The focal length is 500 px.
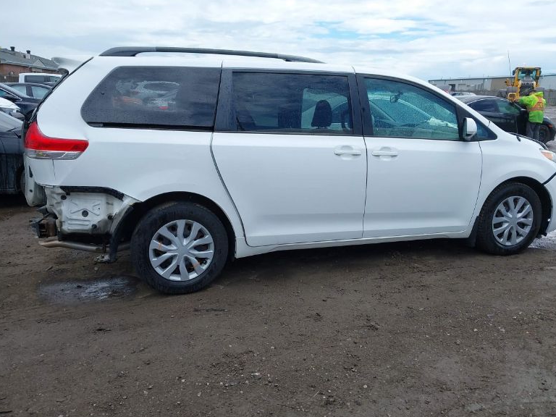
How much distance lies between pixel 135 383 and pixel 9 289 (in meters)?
2.09

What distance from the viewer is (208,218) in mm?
4056

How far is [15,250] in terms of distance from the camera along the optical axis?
5.35 metres

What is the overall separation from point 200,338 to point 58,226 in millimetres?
1527

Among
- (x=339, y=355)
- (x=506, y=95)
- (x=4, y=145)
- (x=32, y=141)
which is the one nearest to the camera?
(x=339, y=355)

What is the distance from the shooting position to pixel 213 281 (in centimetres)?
443

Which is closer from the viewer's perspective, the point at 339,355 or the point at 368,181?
the point at 339,355

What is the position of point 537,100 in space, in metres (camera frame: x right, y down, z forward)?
(7.03, -2.91, 13.44)

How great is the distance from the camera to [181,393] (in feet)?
9.21

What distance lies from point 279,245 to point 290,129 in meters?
1.02

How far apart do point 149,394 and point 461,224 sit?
11.0 ft

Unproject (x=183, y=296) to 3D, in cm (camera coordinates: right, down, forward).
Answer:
(-79, 73, 413)

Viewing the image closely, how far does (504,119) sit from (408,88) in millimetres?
10889

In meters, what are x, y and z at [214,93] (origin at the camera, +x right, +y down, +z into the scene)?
(-0.52, -0.95, 4.10)

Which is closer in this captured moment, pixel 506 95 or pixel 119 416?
pixel 119 416

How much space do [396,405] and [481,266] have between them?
8.32 ft

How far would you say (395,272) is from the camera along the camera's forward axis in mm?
4658

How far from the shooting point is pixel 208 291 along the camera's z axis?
167 inches

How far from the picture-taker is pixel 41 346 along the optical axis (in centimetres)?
335

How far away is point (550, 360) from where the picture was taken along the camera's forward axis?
314 cm

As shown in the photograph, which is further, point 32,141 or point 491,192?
point 491,192

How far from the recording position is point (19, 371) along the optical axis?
10.0 ft

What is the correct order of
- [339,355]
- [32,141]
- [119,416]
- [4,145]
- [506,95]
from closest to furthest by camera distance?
[119,416]
[339,355]
[32,141]
[4,145]
[506,95]
